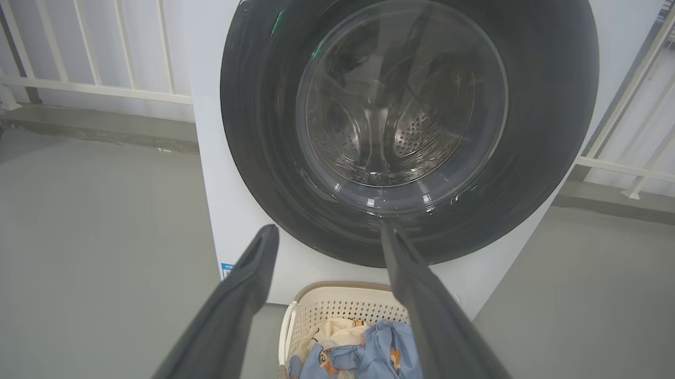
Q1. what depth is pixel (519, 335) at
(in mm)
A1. 603

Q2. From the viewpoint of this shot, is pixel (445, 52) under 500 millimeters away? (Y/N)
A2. Y

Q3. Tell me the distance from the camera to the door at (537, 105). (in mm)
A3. 320

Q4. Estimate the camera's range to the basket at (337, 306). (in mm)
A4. 533

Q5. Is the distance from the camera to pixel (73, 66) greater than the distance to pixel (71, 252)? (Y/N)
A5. Y

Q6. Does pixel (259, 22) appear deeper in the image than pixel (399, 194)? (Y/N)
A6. N

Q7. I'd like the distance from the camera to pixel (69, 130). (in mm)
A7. 1156

